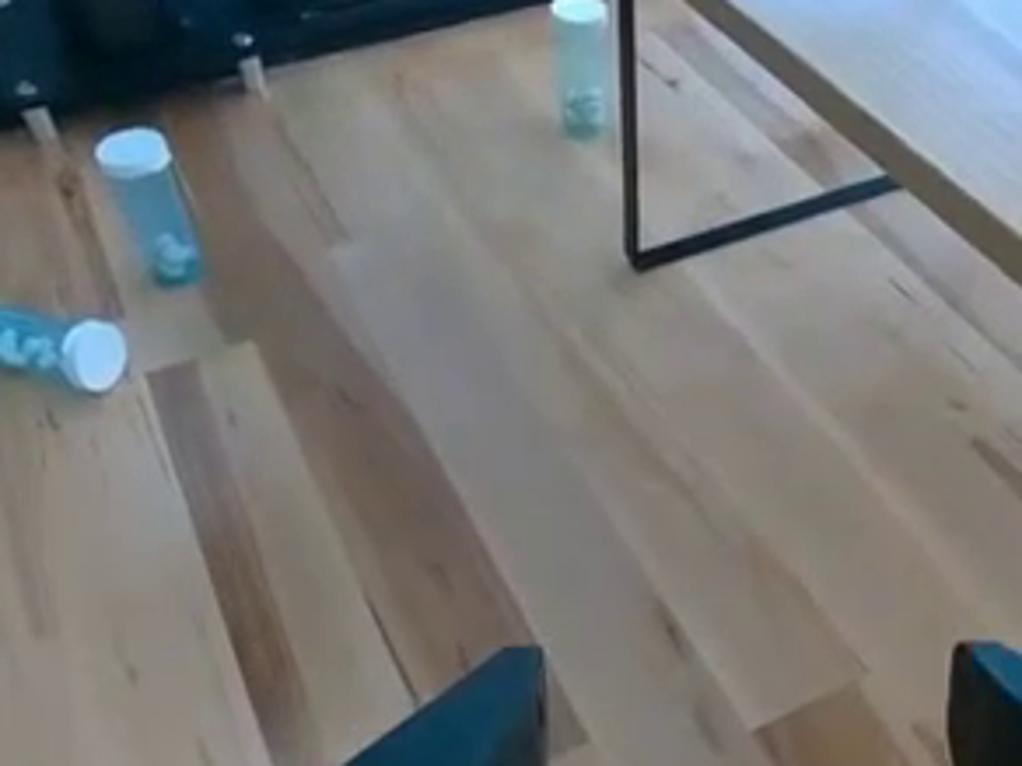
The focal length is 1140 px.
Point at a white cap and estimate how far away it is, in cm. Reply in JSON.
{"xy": [96, 355], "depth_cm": 43.7}
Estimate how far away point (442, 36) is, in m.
0.636
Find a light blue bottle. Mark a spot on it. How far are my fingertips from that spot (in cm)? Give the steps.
Where the fingertips would meet: pixel (769, 690), depth: about 10.9 cm
Light blue bottle: pixel (134, 148), depth: about 45.1 cm
Forward = object depth - fingertip depth = 45.1 - 10.9 = 34.2 cm
Right of the fingertips: about -22.1 cm
Down from the fingertips: about -15.8 cm
Straight-line distance = sqrt(forward^2 + right^2 + down^2) = sqrt(34.2^2 + (-22.1)^2 + (-15.8)^2) = 43.7 cm
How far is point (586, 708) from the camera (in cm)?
34.9
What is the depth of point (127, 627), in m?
0.368
